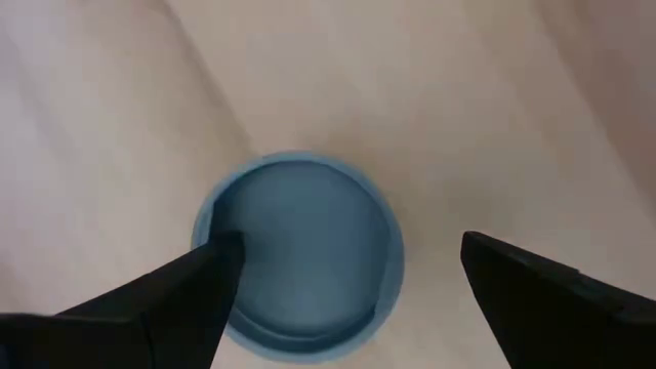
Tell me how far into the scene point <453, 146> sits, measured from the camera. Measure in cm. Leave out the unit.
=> 12.0
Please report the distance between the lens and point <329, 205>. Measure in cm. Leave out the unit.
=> 11.3
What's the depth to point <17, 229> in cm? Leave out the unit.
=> 14.1
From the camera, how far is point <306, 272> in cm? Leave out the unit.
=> 11.6
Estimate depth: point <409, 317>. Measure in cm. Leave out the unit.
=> 12.7
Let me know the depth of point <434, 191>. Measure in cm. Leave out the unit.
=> 12.2
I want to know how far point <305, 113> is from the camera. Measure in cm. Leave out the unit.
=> 12.5
